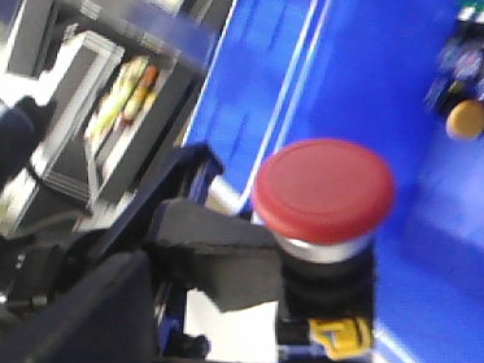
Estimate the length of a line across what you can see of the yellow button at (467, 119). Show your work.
Real span ≈ 3.7 cm
Edges: (467, 100), (467, 139)
Span in pixels = 139 - 100 = 39 px
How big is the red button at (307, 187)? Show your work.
Real span ≈ 3.5 cm
Edges: (257, 176), (390, 206)
Span in pixels = √((390 - 257)² + (206 - 176)²) = 136 px
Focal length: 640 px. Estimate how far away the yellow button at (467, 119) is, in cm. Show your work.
Distance = focal length × real span / span in pixels = 640 × 3.7 / 39 = 60.7 cm
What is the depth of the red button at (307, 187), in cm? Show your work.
Distance = focal length × real span / span in pixels = 640 × 3.5 / 136 = 16.5 cm
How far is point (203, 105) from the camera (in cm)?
104.3
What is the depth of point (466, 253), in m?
0.572
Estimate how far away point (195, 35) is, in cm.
107.8
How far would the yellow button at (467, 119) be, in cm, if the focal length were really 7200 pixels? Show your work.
Distance = focal length × real span / span in pixels = 7200 × 3.7 / 39 = 683.1 cm
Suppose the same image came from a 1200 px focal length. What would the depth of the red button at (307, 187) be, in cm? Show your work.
Distance = focal length × real span / span in pixels = 1200 × 3.5 / 136 = 30.9 cm
